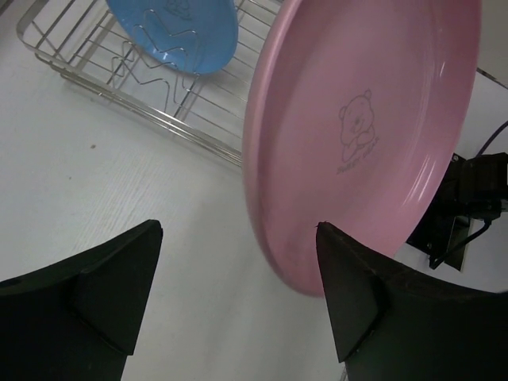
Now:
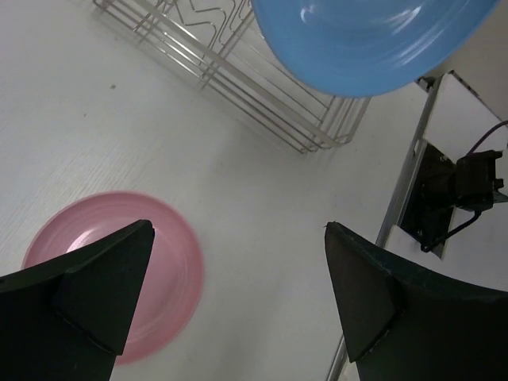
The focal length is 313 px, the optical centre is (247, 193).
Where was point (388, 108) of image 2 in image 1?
hidden
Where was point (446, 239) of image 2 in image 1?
[461, 248]
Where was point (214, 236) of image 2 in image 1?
[200, 276]
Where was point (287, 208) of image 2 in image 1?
hidden
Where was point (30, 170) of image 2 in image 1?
[25, 237]
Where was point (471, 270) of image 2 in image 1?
[499, 278]
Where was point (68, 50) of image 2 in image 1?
[48, 120]
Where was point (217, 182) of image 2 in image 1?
[199, 222]
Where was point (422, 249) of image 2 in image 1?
[431, 263]
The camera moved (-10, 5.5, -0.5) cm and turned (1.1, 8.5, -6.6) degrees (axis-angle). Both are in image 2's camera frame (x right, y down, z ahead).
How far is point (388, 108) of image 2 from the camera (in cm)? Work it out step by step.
In image 1: hidden, so can't triangulate
Estimated depth ≈ 60.7 cm
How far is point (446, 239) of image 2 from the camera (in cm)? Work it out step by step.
In image 1: (461, 248)
Lens distortion: small
Corrected for the turn = (461, 248) rotated by (-1.1, -8.5, 6.6) degrees = (392, 269)
Disparity in x = 392 - 446 = -54 px
Pixels from centre = 392 - 247 = 145 px
Depth = (focal length · move right - pixels from centre · move ahead) / disparity = (313 · (-10) - 145 · (-0.5)) / (-54) = (-3130 - (-72.5)) / (-54) = -3057.5 / (-54) = 56.6 cm
